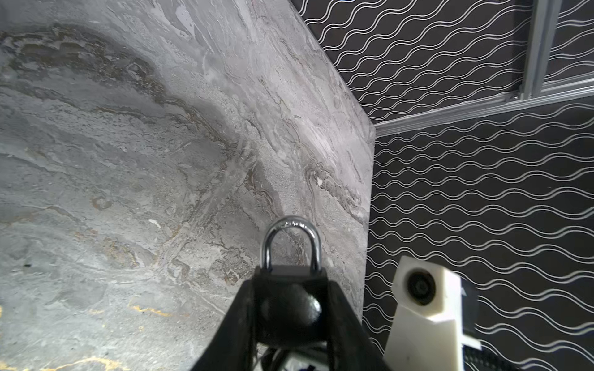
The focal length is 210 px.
> How do I get the small black padlock at (289, 287) to the location of the silver shackle at (291, 220)? Answer in camera directions: left/right, up/down, forward/back.
A) right: 1 millimetre, up: 23 millimetres and forward: 9 millimetres
B) right: 1 millimetre, down: 23 millimetres and forward: 9 millimetres
A) right: 1 millimetre, up: 23 millimetres and forward: 9 millimetres
> Is the small black padlock broader than 20 millimetres?
A) Yes
B) No
A) Yes
